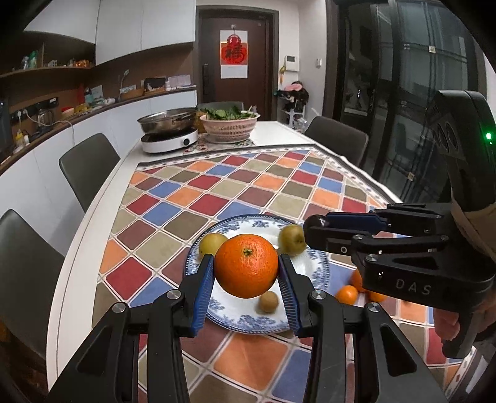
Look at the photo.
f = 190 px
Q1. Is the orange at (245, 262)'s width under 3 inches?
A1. yes

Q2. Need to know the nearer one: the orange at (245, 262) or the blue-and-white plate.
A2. the orange

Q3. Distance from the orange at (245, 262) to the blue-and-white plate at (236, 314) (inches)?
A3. 6 inches

